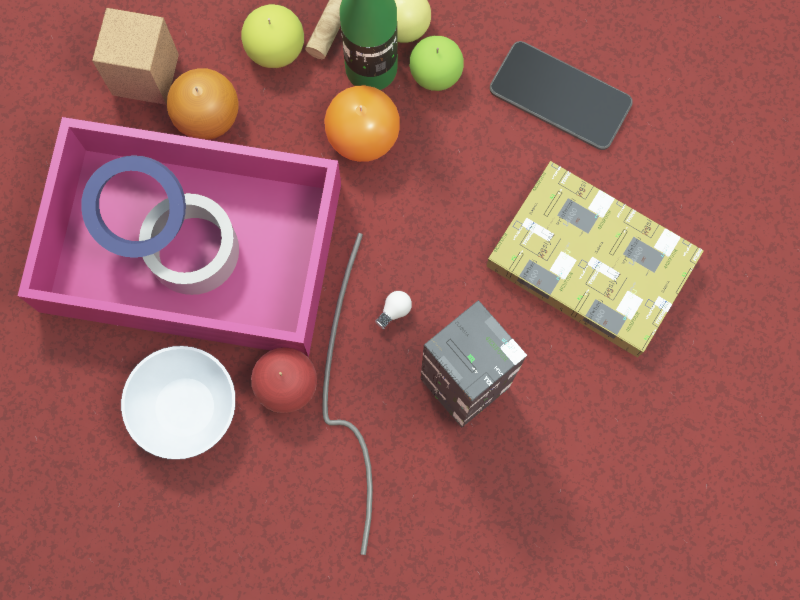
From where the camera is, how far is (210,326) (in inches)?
48.30

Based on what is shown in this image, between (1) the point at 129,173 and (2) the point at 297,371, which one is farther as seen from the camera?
(1) the point at 129,173

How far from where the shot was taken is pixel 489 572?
4.076 feet

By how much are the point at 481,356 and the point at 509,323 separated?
0.680 ft

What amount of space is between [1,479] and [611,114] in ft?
2.551

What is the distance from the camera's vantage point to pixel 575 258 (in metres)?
1.288

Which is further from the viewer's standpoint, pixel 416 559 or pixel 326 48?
pixel 326 48

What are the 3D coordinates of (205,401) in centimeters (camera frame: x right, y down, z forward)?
(-20.8, 10.9, 128.0)

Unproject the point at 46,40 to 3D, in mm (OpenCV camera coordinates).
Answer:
(-409, -300, 1383)

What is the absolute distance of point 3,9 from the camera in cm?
139.2

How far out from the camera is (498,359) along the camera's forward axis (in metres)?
1.103

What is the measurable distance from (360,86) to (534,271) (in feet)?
0.908

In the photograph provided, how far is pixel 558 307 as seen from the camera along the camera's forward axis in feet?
4.264

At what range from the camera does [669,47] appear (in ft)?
4.531

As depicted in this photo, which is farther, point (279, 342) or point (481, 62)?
point (481, 62)

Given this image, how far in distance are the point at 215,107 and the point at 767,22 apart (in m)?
0.644

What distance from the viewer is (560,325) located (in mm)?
1304
